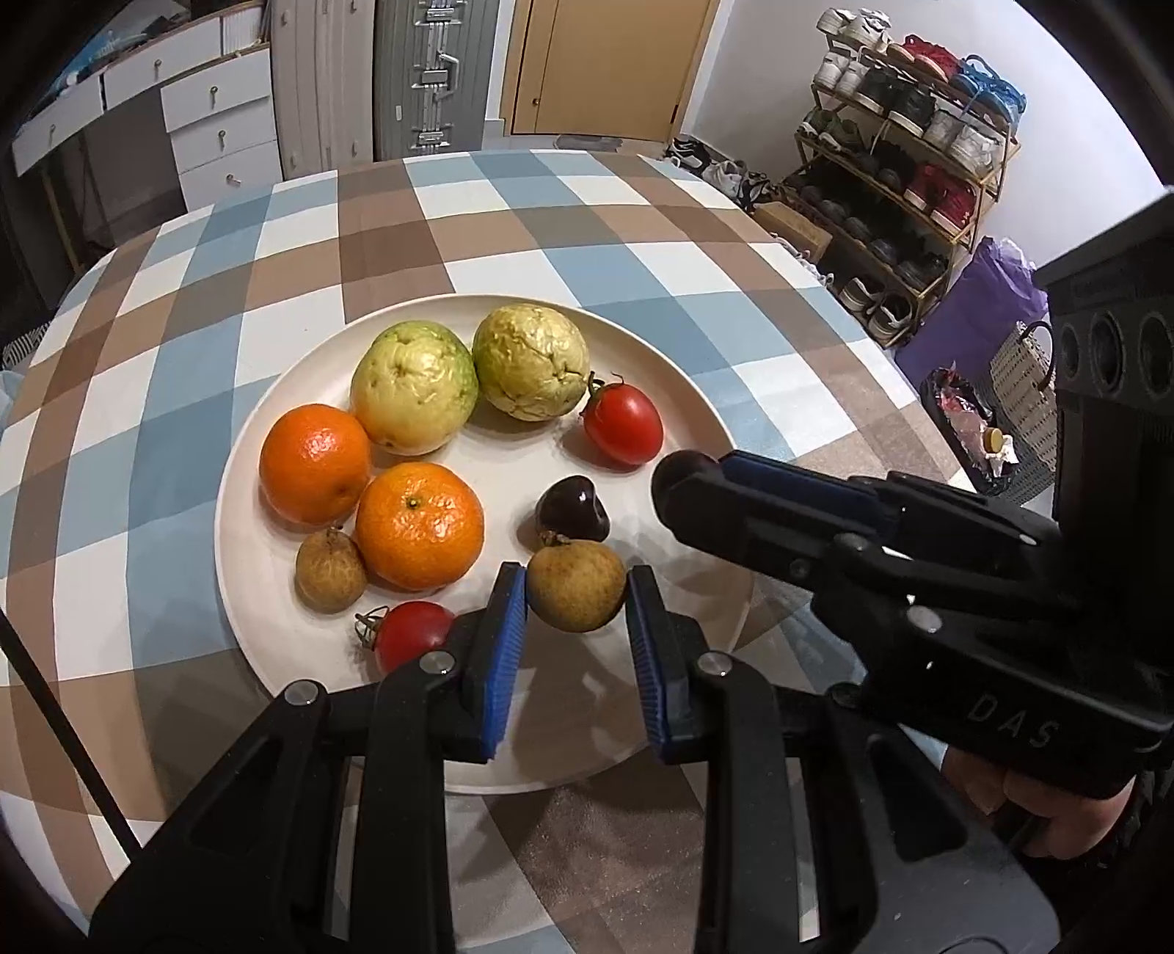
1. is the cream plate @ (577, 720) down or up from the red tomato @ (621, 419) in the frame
Down.
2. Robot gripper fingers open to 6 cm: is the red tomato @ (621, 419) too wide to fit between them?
No.
